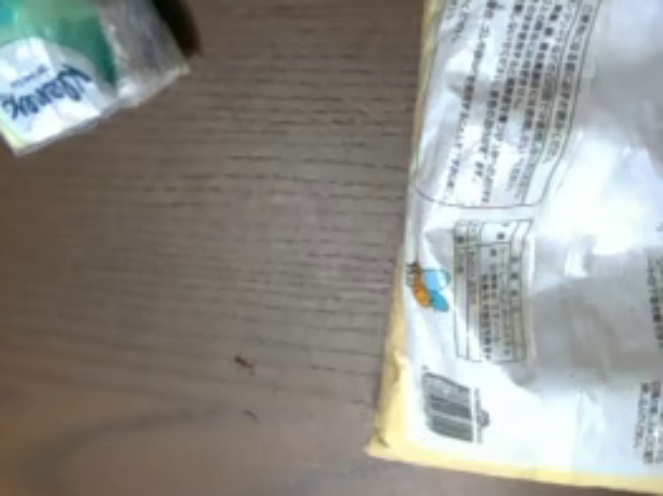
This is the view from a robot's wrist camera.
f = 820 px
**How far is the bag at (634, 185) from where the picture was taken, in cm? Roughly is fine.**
about 19 cm

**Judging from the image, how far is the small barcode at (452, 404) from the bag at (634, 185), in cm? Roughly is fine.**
about 8 cm

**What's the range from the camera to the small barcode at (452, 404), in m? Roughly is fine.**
about 0.23 m

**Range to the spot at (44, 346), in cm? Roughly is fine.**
about 30 cm

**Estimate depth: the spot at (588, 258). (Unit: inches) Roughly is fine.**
about 8 in

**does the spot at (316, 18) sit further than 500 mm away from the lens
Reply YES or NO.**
NO

